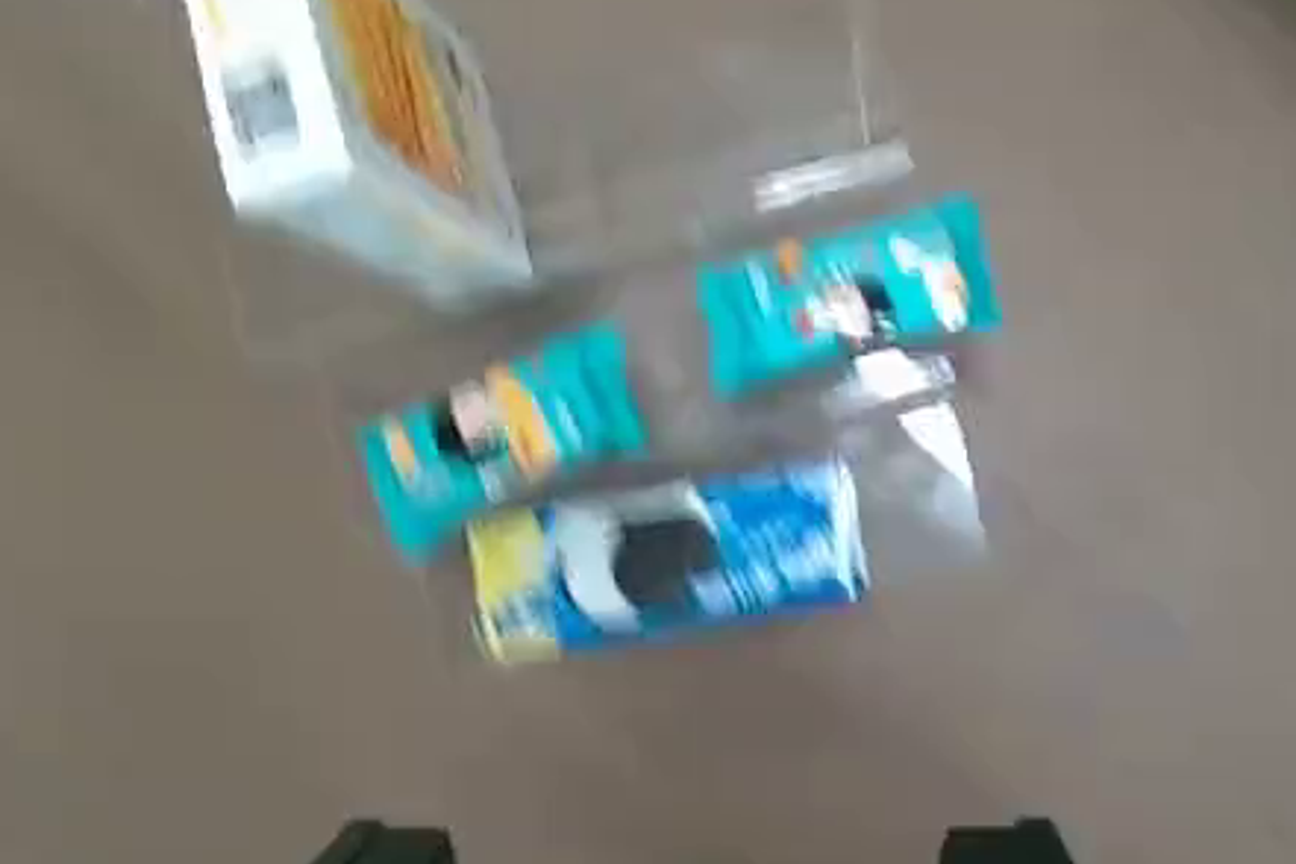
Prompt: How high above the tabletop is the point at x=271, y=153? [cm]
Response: Its height is 30.7 cm.

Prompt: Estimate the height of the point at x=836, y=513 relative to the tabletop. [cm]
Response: Its height is 8.5 cm.

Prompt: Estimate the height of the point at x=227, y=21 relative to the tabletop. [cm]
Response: It's 30.7 cm up.

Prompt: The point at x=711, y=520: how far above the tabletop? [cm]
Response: It's 8.5 cm up.

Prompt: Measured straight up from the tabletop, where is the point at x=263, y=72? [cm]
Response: Its height is 30.7 cm.

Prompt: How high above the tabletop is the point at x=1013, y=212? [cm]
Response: It's 0.0 cm up.

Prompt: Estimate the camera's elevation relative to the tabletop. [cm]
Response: The camera is at 59.7 cm.

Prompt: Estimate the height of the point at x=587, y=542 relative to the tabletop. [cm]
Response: Its height is 8.5 cm.

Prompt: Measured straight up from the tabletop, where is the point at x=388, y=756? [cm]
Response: Its height is 0.0 cm.

